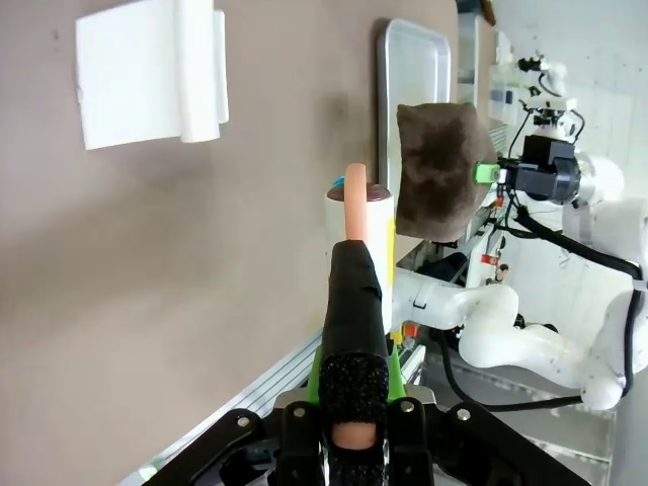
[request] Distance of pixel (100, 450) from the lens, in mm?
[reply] 284 mm
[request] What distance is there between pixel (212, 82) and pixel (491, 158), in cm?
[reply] 32.9 cm
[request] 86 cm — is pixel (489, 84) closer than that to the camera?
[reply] nope
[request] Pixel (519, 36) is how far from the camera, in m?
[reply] 2.681 m
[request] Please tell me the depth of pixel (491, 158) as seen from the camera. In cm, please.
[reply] 39.7 cm
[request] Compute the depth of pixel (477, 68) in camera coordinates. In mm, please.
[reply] 1595 mm
